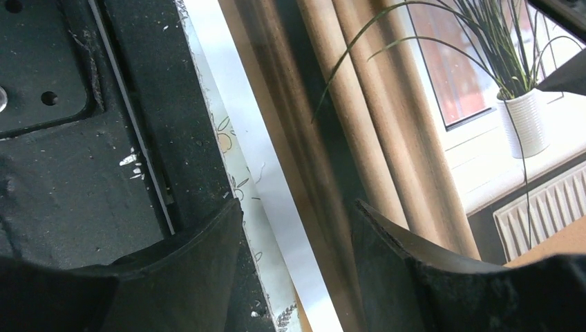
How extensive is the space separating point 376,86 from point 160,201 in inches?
5.51

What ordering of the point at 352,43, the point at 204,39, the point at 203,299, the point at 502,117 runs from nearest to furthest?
the point at 203,299 → the point at 204,39 → the point at 352,43 → the point at 502,117

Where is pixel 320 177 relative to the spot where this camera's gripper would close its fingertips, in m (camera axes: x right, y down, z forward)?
(0.015, -0.014, 0.022)

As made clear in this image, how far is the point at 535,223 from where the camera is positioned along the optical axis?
0.222 metres

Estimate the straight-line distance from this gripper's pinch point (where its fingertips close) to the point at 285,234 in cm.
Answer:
2.5

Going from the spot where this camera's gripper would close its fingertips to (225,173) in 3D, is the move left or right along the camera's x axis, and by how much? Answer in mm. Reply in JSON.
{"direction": "left", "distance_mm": 38}

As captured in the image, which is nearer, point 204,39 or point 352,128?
point 204,39

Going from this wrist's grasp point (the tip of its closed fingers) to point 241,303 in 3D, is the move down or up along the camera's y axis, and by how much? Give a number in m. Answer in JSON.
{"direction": "down", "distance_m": 0.056}

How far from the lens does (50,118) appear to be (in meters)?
0.130

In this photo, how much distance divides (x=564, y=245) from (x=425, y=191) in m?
0.140

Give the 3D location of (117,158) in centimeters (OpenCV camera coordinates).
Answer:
(-8.7, -0.6, 14.4)

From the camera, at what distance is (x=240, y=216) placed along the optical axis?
0.470ft

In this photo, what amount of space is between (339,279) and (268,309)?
4.4 cm

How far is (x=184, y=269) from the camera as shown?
7.4 cm

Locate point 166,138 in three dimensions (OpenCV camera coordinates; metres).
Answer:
(-0.069, -0.016, 0.159)

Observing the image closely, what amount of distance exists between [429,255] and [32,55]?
17.3cm

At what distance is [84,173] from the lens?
0.460ft

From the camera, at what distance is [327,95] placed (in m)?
0.172

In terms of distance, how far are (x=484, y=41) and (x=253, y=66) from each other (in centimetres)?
16.3

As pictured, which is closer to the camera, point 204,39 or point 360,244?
point 360,244

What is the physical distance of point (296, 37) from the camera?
16.6 cm

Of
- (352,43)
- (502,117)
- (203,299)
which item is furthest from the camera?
(502,117)

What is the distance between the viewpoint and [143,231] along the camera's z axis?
0.486 ft

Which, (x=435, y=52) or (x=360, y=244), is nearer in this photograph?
(x=360, y=244)

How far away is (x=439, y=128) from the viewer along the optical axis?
195 millimetres

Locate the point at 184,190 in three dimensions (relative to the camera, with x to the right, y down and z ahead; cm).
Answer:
(-6.0, 1.1, 16.1)

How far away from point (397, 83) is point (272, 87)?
0.261 feet
